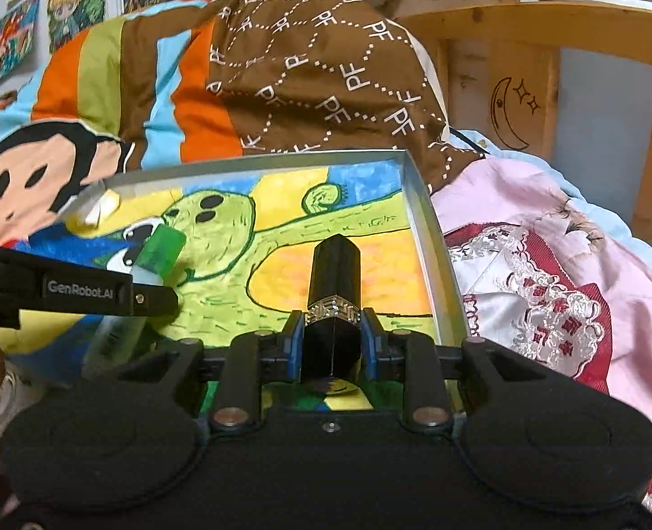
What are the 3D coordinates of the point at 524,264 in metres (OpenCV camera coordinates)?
(0.134, 0.002, 0.201)

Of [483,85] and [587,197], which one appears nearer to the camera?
[587,197]

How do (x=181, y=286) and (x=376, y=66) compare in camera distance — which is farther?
(x=376, y=66)

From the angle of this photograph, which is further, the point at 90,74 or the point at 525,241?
the point at 90,74

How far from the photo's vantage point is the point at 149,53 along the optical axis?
40.8cm

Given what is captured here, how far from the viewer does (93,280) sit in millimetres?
127

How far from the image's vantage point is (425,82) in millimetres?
343

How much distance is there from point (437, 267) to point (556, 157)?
28.5cm

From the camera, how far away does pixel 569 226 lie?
20.0 cm

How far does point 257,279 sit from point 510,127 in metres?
0.386

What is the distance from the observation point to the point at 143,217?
311 millimetres

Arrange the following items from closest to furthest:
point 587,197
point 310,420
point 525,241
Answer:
1. point 310,420
2. point 525,241
3. point 587,197

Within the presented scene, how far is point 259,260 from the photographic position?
24.1cm

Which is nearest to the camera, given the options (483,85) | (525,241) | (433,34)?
(525,241)

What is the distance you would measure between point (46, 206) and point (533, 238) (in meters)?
0.511

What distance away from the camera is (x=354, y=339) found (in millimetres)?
129

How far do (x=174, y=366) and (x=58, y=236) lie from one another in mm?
308

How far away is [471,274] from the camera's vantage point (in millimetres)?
202

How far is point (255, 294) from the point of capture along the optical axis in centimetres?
21.4

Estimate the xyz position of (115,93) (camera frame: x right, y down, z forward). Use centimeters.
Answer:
(-34.0, -26.6, 40.7)

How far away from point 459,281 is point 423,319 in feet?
0.126

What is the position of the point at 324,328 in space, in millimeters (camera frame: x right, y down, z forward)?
(-1, 25, 128)

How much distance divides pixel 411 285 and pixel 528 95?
323 millimetres
